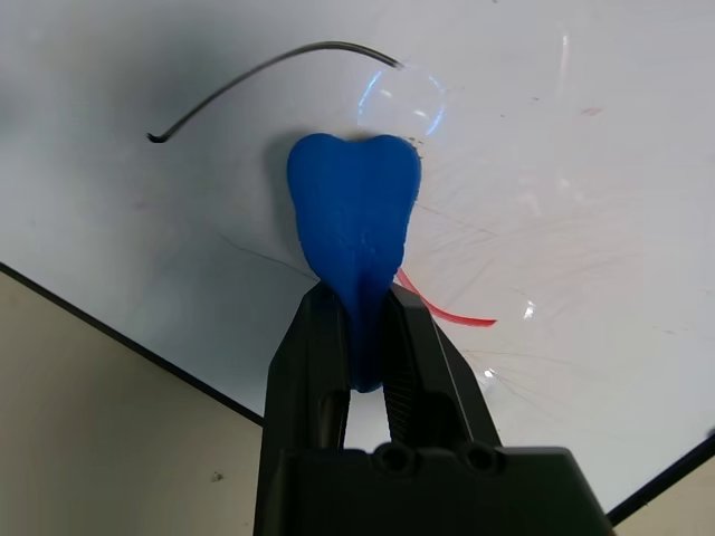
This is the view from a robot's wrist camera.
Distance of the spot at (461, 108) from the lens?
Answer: 131 millimeters, roughly.
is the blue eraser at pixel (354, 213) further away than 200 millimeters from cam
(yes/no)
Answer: no
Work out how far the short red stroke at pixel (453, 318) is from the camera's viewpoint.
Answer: Around 154 millimeters.
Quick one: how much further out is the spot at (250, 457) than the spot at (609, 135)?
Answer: The gap is 55 millimeters.
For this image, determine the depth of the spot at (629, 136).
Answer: I'd say 130 millimeters.
